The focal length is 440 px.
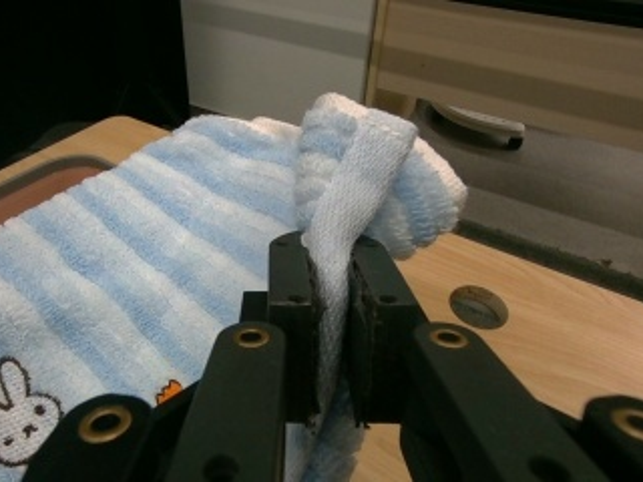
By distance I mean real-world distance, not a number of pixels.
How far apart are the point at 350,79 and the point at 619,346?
3.957ft

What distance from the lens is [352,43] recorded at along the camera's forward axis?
1335 millimetres

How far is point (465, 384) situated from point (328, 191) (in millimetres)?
61

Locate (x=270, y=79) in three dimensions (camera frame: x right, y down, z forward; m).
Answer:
(-0.183, -0.571, 1.527)

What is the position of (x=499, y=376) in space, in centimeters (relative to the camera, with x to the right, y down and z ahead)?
(2.4, 1.9, 6.2)

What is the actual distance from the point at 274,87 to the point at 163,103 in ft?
1.272

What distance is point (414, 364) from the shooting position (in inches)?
2.74

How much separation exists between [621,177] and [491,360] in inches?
77.75

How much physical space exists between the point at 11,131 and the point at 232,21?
0.821 m

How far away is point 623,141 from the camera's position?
3.959 feet

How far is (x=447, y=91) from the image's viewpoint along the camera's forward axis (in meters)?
1.332

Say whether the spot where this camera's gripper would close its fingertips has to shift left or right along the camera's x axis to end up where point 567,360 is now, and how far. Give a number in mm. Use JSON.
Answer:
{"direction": "right", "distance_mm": 192}

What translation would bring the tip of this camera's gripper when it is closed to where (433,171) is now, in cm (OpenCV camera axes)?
(3.4, -2.7, 2.1)

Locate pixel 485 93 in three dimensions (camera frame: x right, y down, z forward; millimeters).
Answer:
(465, -424, 1290)

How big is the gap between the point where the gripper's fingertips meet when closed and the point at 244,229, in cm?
5.3

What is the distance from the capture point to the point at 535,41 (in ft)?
3.808

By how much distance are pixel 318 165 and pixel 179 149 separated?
3.04 inches

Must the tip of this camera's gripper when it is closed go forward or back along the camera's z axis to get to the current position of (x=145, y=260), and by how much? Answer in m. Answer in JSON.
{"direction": "forward", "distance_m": 0.032}

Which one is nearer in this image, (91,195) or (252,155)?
(91,195)

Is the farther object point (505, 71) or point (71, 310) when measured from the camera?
point (505, 71)

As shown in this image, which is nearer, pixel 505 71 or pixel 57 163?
pixel 57 163

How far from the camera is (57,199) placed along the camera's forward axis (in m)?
0.150

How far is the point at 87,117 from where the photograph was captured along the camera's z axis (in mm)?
1564

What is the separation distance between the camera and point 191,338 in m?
0.122

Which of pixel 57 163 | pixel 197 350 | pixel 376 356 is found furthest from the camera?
pixel 57 163

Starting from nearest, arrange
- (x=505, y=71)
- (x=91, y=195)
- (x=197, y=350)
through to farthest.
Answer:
(x=197, y=350)
(x=91, y=195)
(x=505, y=71)

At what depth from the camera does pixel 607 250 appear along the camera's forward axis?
1.390 meters
